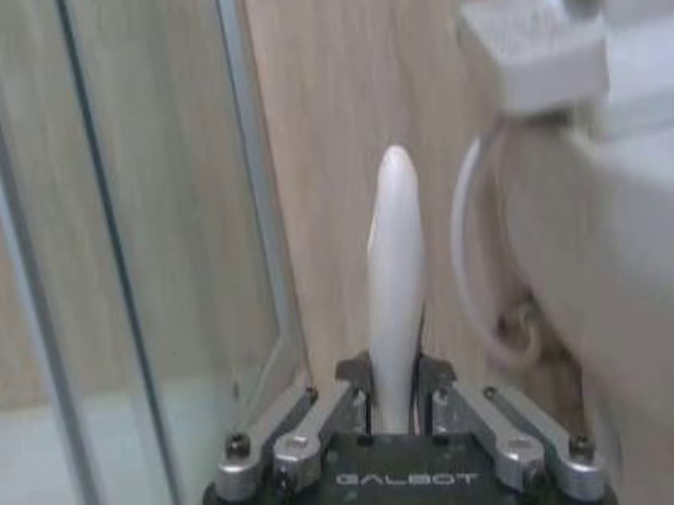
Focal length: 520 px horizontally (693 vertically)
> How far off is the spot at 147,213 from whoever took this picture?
About 22.3 in.
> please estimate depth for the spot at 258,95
The spot at 258,95 sits about 33.1 in away.
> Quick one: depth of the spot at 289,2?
Its depth is about 31.8 in.
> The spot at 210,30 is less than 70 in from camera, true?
Yes.
